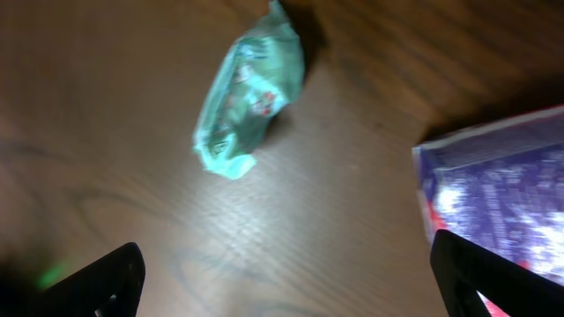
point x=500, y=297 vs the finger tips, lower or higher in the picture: lower
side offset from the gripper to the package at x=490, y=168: right 11.0 centimeters
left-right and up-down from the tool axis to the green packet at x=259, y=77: left 1.2 centimeters, up 4.5 centimeters
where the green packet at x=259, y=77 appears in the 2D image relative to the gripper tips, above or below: above
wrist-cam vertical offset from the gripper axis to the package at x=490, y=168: up 0.4 centimeters
